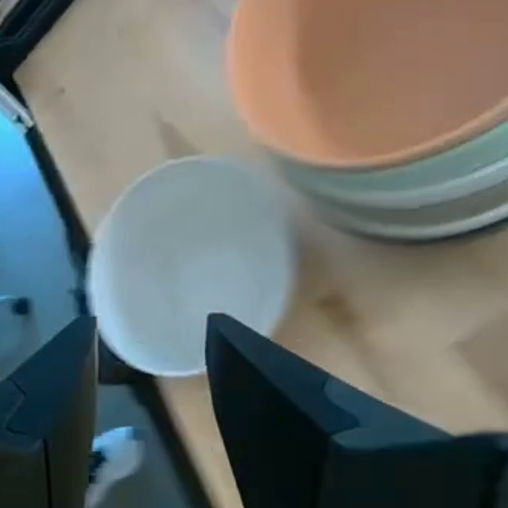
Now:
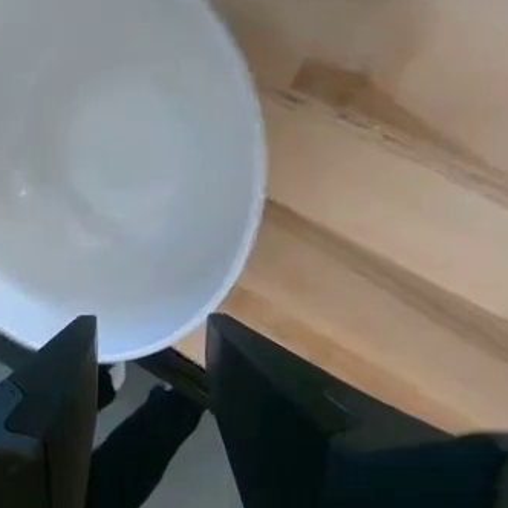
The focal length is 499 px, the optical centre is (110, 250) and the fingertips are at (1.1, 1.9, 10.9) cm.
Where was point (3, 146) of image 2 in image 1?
[157, 250]
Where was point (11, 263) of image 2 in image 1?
[123, 300]
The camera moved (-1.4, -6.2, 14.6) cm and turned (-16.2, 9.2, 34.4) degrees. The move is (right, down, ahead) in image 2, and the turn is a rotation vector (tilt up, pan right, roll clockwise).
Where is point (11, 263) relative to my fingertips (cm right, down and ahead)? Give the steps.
Same point in image 1: (123, 300)
Lens distortion: small
With the camera's turn undone = (123, 300) rotated by (16.2, -9.2, -34.4) degrees = (31, 173)
Shift in y = 173 − 263 = -90 px
Pixels from centre = 173 − 250 = -77 px
Depth = (focal length × move down − pixels from centre × move ahead) ÷ shift = (499 × (-6.2) − (-77) × 14.6) ÷ (-90) = (-3093.8 − (-1124.2)) ÷ (-90) = -1969.6 ÷ (-90) = 21.9 cm
Right of the camera = (x − centre x) × depth ÷ focal length = (11 − 110) × 21.9 ÷ 499 = -4.3 cm
Down from the camera = (y − centre y) × depth ÷ focal length = (263 − 250) × 21.9 ÷ 499 = 0.6 cm
From the fingertips = (right, down, depth) − fingertips = (-4.3, 0.6, 21.9) − (1.1, 1.9, 10.9) = (-5.4, -1.3, 11.0) cm
Is that point where the fingertips would close? no
